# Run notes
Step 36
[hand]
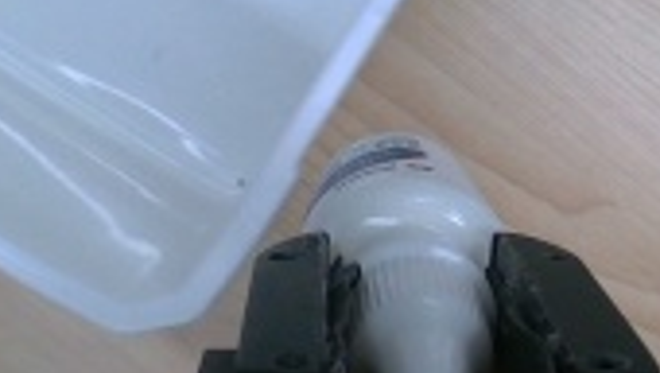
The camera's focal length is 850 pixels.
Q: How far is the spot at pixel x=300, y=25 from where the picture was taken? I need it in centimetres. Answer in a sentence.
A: The distance from the camera to the spot at pixel x=300, y=25 is 30.0 centimetres.
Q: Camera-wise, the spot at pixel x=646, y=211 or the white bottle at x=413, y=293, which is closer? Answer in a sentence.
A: Of the spot at pixel x=646, y=211 and the white bottle at x=413, y=293, the camera is closer to the white bottle at x=413, y=293.
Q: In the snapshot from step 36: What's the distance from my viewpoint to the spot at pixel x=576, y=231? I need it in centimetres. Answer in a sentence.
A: The camera is separated from the spot at pixel x=576, y=231 by 30.1 centimetres.
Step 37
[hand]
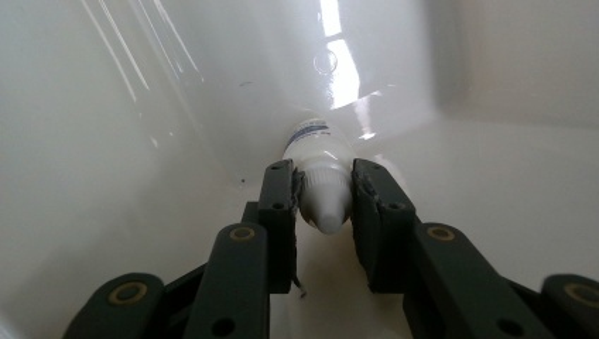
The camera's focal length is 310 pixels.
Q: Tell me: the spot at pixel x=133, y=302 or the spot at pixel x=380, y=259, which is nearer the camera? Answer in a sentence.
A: Of the spot at pixel x=133, y=302 and the spot at pixel x=380, y=259, the lower depth value goes to the spot at pixel x=133, y=302.
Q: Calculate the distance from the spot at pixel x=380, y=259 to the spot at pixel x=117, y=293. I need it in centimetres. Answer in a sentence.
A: The direct distance between the spot at pixel x=380, y=259 and the spot at pixel x=117, y=293 works out to 6.0 centimetres.
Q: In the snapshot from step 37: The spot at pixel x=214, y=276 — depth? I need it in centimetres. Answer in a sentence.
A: The camera's distance to the spot at pixel x=214, y=276 comes out to 5.9 centimetres.
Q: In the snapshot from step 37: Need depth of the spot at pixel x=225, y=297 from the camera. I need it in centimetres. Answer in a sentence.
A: Relative to the camera, the spot at pixel x=225, y=297 sits at a depth of 5.4 centimetres.
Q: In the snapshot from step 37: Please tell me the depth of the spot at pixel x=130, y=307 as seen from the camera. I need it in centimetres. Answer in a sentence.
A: The camera is separated from the spot at pixel x=130, y=307 by 5.4 centimetres.
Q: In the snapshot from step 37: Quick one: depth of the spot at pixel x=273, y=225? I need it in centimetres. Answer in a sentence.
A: The estimated depth of the spot at pixel x=273, y=225 from the camera is 8.0 centimetres.
